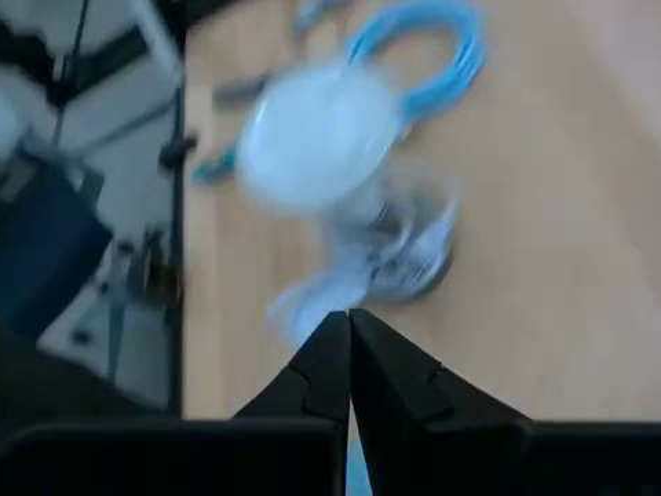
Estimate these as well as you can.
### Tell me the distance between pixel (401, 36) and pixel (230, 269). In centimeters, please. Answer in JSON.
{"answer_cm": 30}

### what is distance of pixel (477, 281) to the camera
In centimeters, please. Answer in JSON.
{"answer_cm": 34}

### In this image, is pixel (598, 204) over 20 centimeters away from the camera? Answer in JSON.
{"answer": true}

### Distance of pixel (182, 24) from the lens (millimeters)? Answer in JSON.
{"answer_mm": 654}

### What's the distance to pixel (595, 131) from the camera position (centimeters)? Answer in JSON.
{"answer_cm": 35}

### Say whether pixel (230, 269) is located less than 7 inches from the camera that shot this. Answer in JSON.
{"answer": false}

